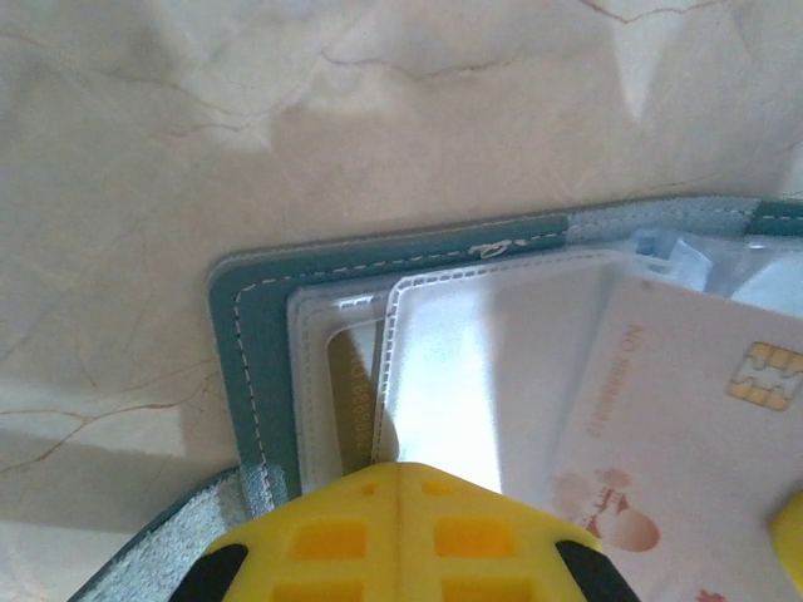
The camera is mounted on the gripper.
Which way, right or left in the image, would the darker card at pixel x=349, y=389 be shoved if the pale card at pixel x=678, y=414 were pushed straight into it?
Left.
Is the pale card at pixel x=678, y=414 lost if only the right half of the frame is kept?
No.
